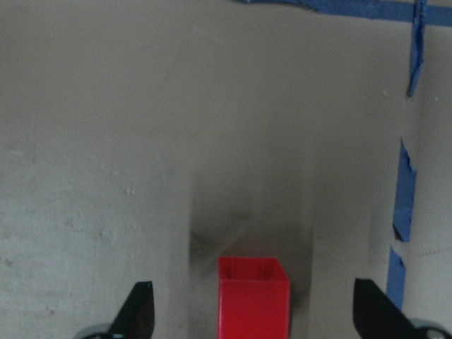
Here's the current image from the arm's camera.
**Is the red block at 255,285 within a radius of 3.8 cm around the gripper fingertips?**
Yes.

